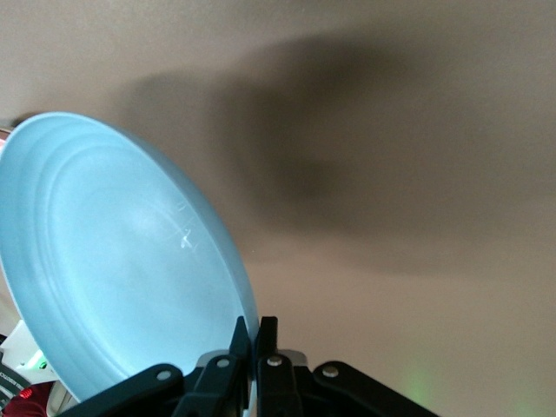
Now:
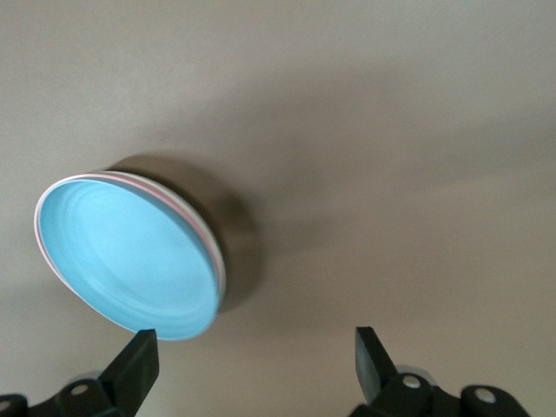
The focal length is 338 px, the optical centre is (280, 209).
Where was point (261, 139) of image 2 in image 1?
[130, 112]
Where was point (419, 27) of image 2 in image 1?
[246, 27]
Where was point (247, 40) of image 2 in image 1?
[94, 12]
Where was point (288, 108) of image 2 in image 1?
[146, 87]
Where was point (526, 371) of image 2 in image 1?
[370, 340]
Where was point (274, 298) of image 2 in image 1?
hidden
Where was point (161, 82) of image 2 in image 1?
[31, 40]
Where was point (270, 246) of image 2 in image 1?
hidden
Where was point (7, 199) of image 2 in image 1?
out of view
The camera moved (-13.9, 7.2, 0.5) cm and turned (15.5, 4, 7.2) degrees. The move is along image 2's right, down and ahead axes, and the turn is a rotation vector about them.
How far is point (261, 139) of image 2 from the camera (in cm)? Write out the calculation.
Match in image 1: (130, 112)
Lens distortion: small
Without the rotation = (130, 112) rotated by (-15.5, -4, -7.2) degrees = (101, 225)
Disparity in x = 101 − 261 = -160 px
Pixels from centre = 101 − 280 = -179 px
Depth = (focal length × move right − pixels from centre × move ahead) ÷ disparity = (338 × (-13.9) − (-179) × 0.5) ÷ (-160) = (-4698.2 − (-89.5)) ÷ (-160) = -4608.7 ÷ (-160) = 28.8 cm
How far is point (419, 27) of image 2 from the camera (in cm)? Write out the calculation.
Match in image 1: (246, 27)
Lens distortion: small
Without the rotation = (246, 27) rotated by (-15.5, -4, -7.2) degrees = (211, 137)
Disparity in x = 211 − 419 = -208 px
Pixels from centre = 211 − 280 = -69 px
Depth = (focal length × move right − pixels from centre × move ahead) ÷ disparity = (338 × (-13.9) − (-69) × 0.5) ÷ (-208) = (-4698.2 − (-34.5)) ÷ (-208) = -4663.7 ÷ (-208) = 22.4 cm
